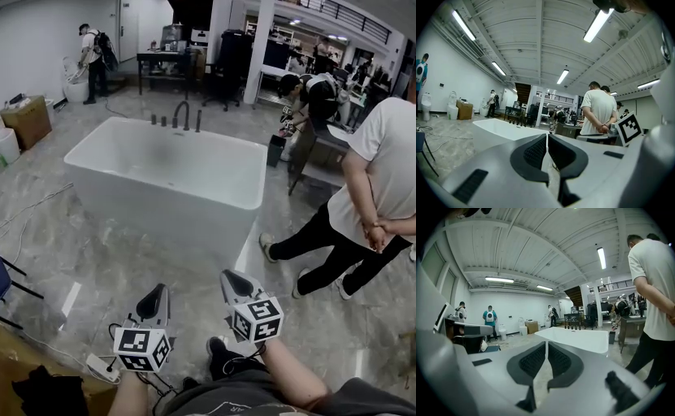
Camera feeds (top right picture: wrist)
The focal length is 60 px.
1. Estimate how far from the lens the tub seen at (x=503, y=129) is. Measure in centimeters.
137.4 cm
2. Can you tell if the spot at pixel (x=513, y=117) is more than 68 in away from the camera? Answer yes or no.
Yes
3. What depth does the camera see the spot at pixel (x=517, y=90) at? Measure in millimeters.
5255 mm
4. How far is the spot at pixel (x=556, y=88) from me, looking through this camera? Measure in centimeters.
446.5 cm
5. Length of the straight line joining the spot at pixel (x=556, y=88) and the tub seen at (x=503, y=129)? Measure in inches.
158.9 in
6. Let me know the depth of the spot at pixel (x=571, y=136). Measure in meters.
2.067 m
